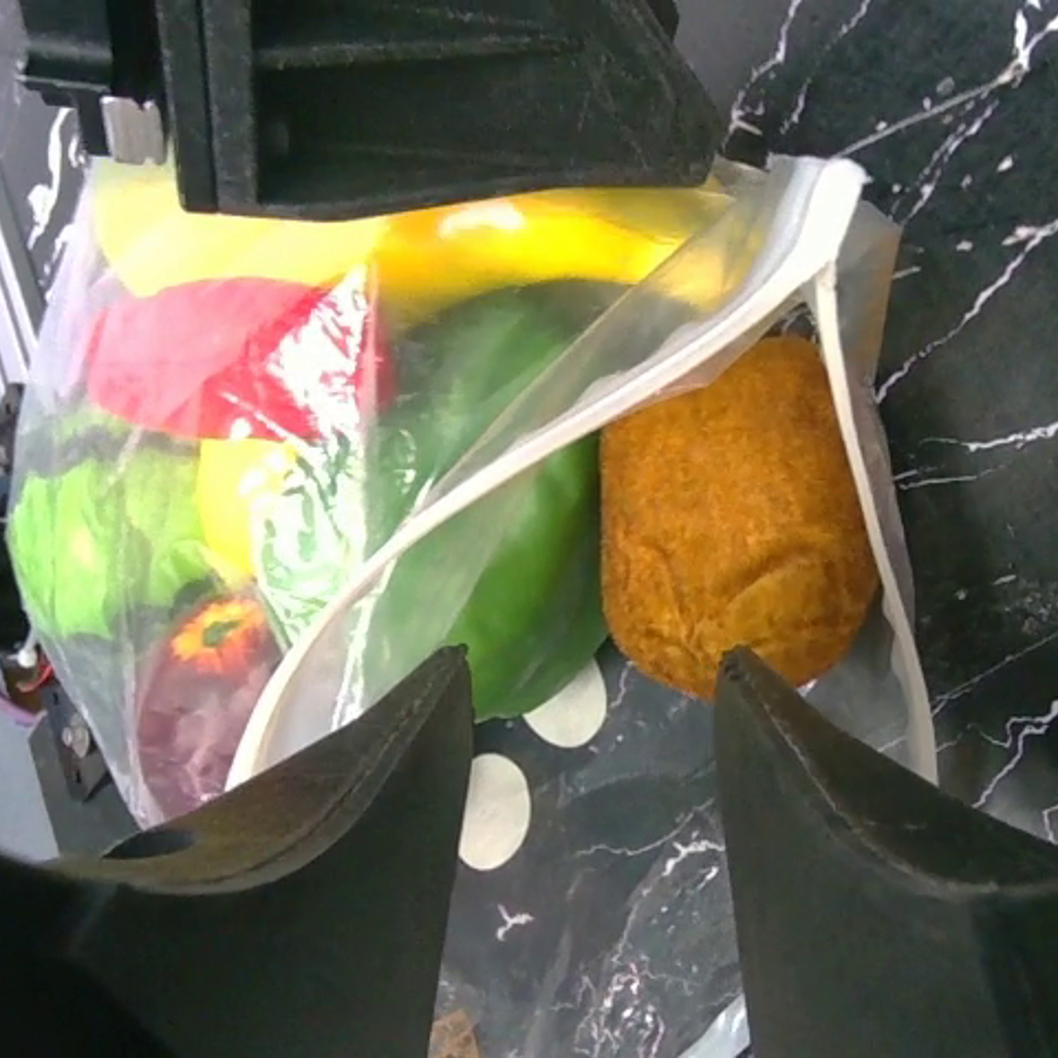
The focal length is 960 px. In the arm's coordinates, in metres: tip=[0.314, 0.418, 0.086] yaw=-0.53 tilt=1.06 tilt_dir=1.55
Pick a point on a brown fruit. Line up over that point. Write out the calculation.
Brown fruit: at (735, 534)
Going straight down, the gripper lands at: (646, 638)
Error right in the image ≈ 0.018 m
Error up in the image ≈ 0.017 m
Image right, in the arm's axes = (cos(yaw), sin(yaw)) = (cos(-0.53), sin(-0.53)) = (0.863, -0.506)
Image up, in the arm's axes = (-sin(yaw), cos(yaw)) = (0.506, 0.863)
Move = error right · image right + error up · image up = 0.018 · (0.863, -0.506) + 0.017 · (0.506, 0.863) = (0.024, 0.006) m
Goal = tip + move = (0.314, 0.418) + (0.024, 0.006) = (0.338, 0.424) m
Length of the move = √(0.024² + 0.006²) = 0.025 m
Lined up before moving (within 0.02 m)? 0.025 ≥ 0.02, so no
